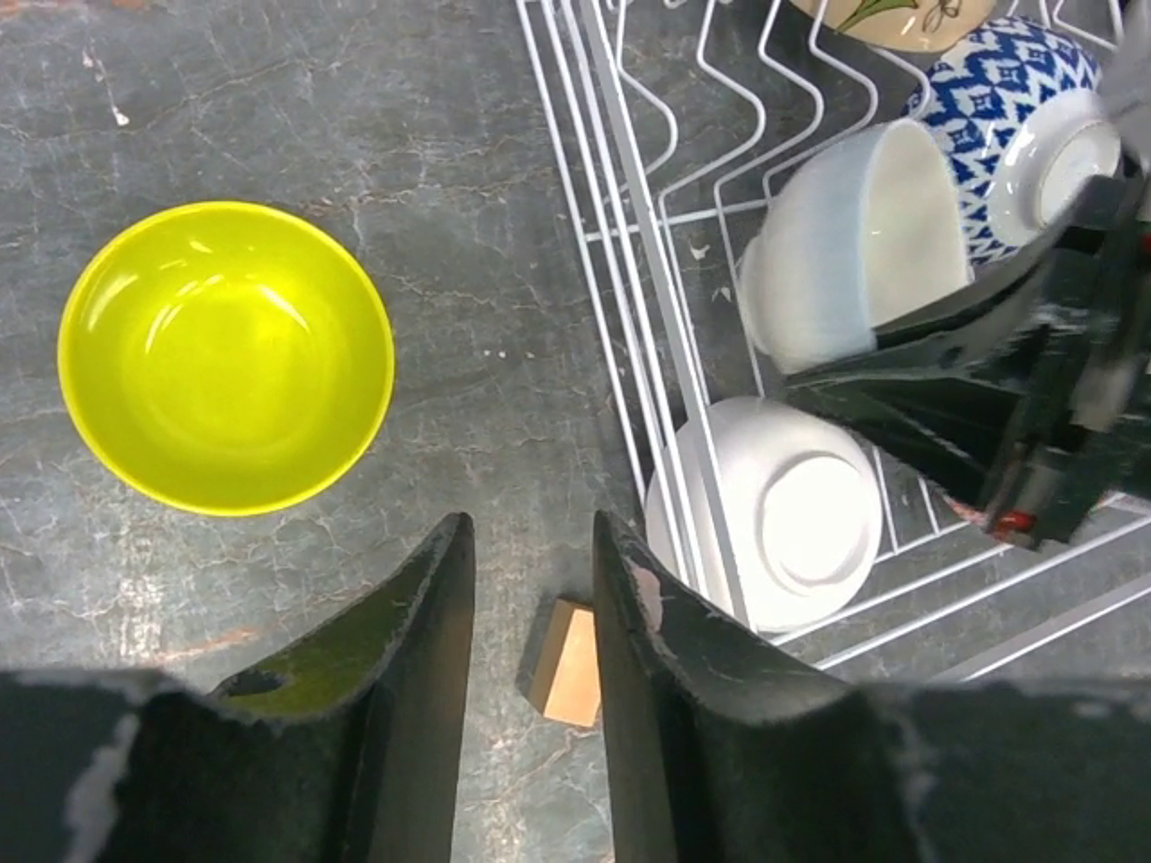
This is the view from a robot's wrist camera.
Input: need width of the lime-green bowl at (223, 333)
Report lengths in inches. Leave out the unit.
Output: 4.4
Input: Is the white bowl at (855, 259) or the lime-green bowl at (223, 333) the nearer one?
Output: white bowl
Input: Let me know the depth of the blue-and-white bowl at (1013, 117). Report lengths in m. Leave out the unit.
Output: 0.328
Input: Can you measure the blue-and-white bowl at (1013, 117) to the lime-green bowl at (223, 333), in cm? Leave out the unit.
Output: 34.3
